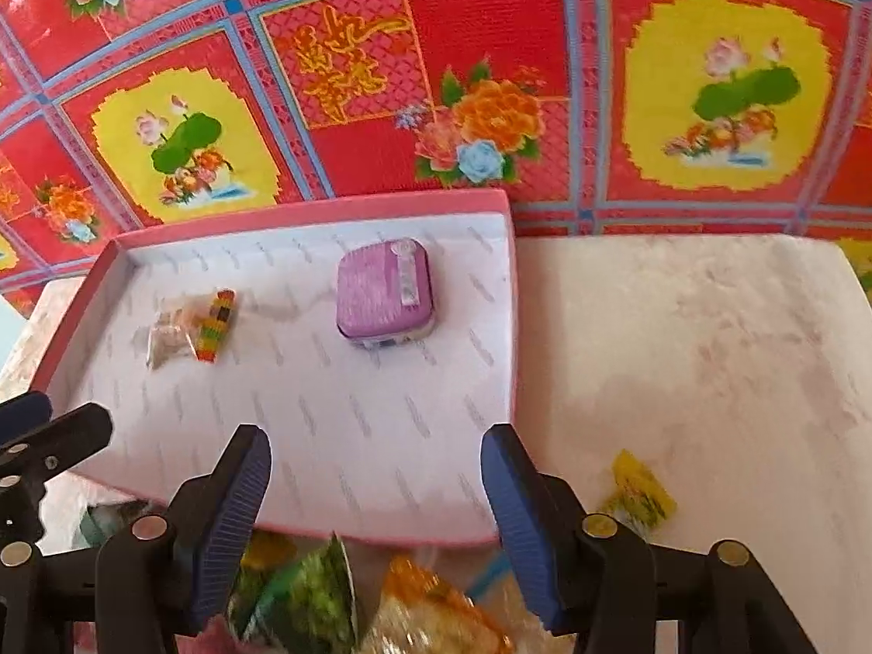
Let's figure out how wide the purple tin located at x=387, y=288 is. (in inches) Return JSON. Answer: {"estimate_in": 2}
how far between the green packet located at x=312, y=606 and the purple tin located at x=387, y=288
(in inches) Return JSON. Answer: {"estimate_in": 6}
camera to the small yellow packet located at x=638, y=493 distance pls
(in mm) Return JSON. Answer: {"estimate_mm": 145}
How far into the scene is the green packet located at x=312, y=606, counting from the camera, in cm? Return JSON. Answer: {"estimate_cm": 14}
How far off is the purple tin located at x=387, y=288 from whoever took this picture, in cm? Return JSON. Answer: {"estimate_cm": 23}
